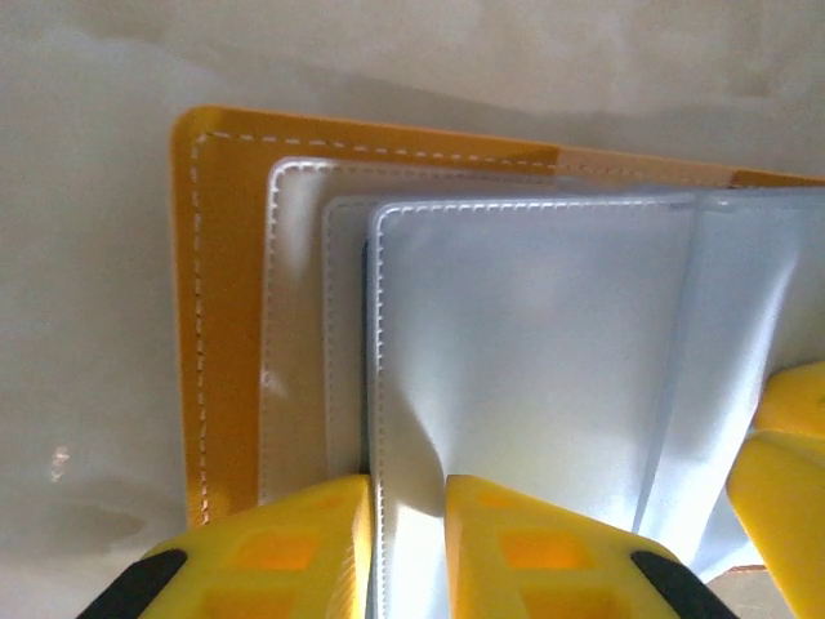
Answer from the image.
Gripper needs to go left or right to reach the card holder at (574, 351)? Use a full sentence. From the hand's current position, the card holder at (574, 351) is to the right.
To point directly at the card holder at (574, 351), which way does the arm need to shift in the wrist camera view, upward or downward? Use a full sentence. As shown by the wrist cam, the gripper reaches the card holder at (574, 351) in aim by moving up.
